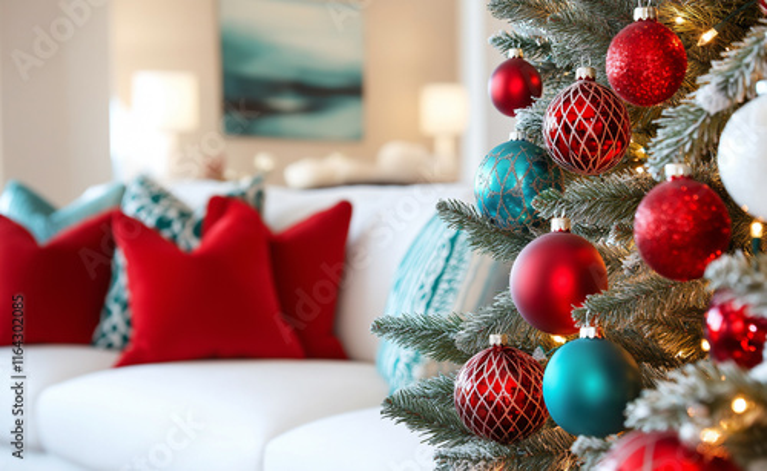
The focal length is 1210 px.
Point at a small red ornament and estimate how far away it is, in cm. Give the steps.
Position in the image: (681, 226)
Edges: (680, 279), (683, 166)
Size in pixels = √((683 - 680)² + (279 - 166)²) = 113 px
Real size ≈ 8.4 cm
Depth = focal length × real size / size in pixels = 1210 × 8.4 / 113 = 89.9 cm
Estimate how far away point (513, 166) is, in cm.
106.5
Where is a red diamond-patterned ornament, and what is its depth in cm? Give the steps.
Position in the image: (500, 393)
Edges: (491, 336), (513, 442)
Size in pixels = √((513 - 491)² + (442 - 336)²) = 108 px
Real size ≈ 9.3 cm
Depth = focal length × real size / size in pixels = 1210 × 9.3 / 108 = 104.2 cm
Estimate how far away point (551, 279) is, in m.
0.981
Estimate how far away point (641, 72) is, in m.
0.961
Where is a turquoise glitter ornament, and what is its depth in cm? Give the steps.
Position in the image: (591, 385)
Edges: (582, 434), (595, 329)
Size in pixels = √((595 - 582)² + (434 - 329)²) = 106 px
Real size ≈ 8.2 cm
Depth = focal length × real size / size in pixels = 1210 × 8.2 / 106 = 93.6 cm
